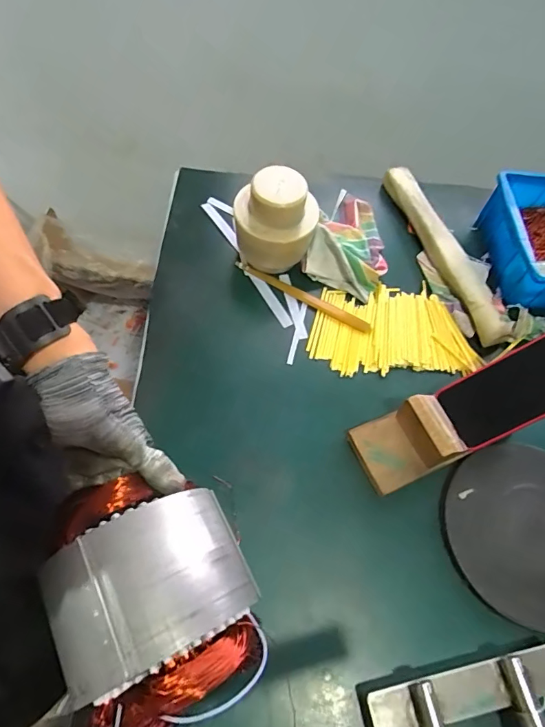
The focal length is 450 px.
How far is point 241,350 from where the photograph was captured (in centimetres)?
59.4

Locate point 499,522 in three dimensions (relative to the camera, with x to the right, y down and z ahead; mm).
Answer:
(255, 178, 501)

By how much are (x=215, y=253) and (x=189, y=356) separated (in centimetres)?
16.9

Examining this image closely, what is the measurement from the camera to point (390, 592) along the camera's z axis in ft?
1.496

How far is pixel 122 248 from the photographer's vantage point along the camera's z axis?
3.391 ft

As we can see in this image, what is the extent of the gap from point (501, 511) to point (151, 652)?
0.401 metres

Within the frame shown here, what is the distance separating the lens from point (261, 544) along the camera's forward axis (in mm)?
483

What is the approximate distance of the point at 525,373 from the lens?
0.511 metres

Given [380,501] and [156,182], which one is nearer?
[380,501]

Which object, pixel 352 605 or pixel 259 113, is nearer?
pixel 352 605

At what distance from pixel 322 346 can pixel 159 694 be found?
408mm

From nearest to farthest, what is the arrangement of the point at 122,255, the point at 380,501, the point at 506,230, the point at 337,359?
1. the point at 380,501
2. the point at 337,359
3. the point at 506,230
4. the point at 122,255

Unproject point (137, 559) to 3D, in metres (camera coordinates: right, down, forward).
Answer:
(-0.098, 0.141, 0.322)

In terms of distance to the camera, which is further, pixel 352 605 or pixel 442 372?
pixel 442 372

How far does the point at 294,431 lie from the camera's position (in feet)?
1.812

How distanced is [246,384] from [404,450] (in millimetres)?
210

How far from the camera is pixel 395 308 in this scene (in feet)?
2.067

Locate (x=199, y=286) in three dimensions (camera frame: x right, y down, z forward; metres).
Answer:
(-0.102, -0.108, 0.628)

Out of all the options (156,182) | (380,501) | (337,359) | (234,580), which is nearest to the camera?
(234,580)

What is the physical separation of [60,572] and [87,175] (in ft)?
4.221

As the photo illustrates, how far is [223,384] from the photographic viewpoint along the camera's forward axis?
0.572 metres

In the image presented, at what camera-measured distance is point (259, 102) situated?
59.75 inches

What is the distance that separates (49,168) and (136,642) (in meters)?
1.396
